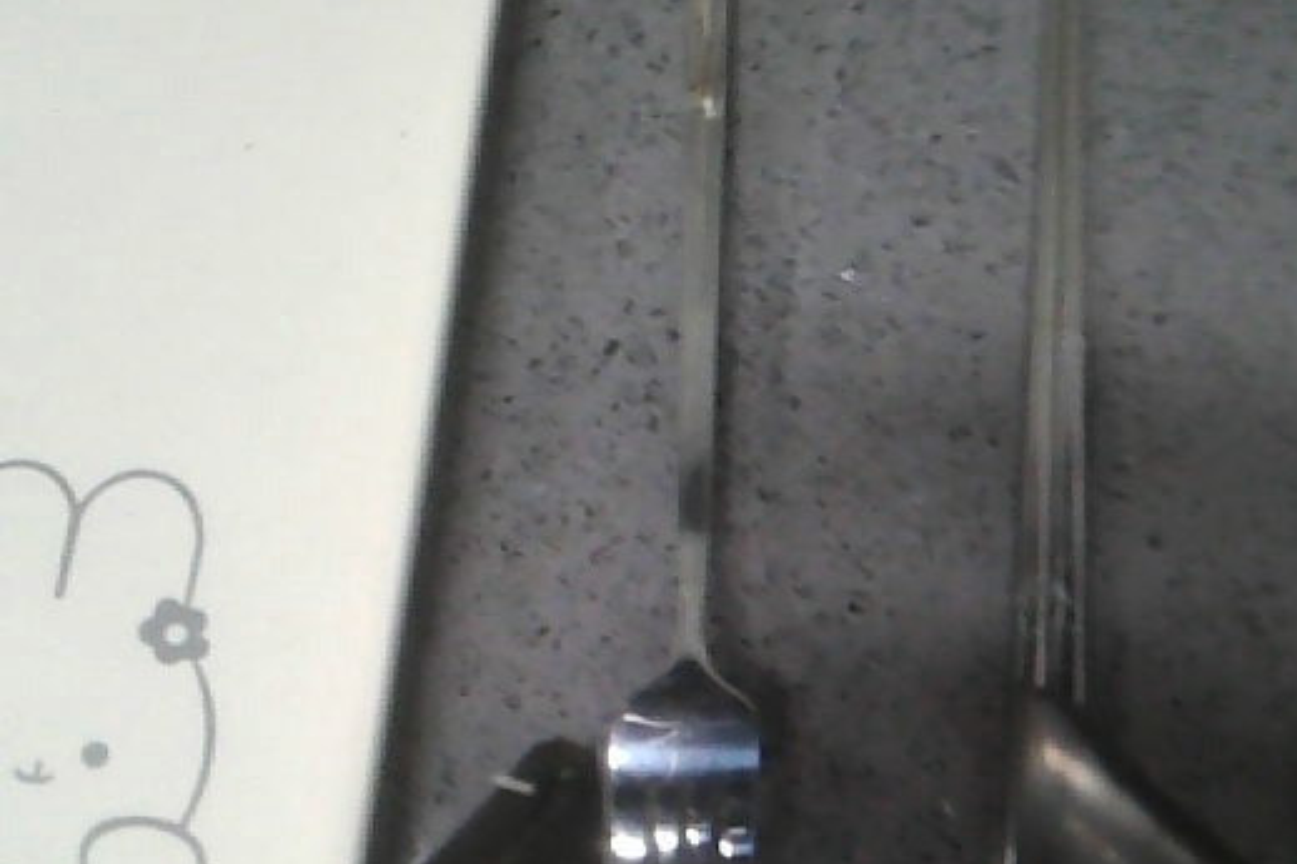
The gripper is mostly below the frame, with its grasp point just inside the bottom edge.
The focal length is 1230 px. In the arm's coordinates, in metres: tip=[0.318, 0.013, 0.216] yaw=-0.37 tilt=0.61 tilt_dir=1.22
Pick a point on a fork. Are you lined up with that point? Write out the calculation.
Fork: pixel (687, 740)
Going straight down, the gripper lands at: (834, 814)
Error right in the picture ~ -0.023 m
Error up in the picture ~ 0.012 m
Picture right, in the arm's axes = (cos(yaw), sin(yaw)) = (cos(-0.37), sin(-0.37)) = (0.932, -0.362)
Picture up, in the arm's axes = (-sin(yaw), cos(yaw)) = (0.362, 0.932)
Move = error right * picture right + error up * picture up = -0.023 * (0.932, -0.362) + 0.012 * (0.362, 0.932) = (-0.017, 0.020) m
Target = tip + move = (0.318, 0.013) + (-0.017, 0.020) = (0.301, 0.033) m
Distance to move = sqrt((-0.017)**2 + 0.020**2) = 0.026 m
Lined up (within 0.02 m)? 0.026 >= 0.02, so no
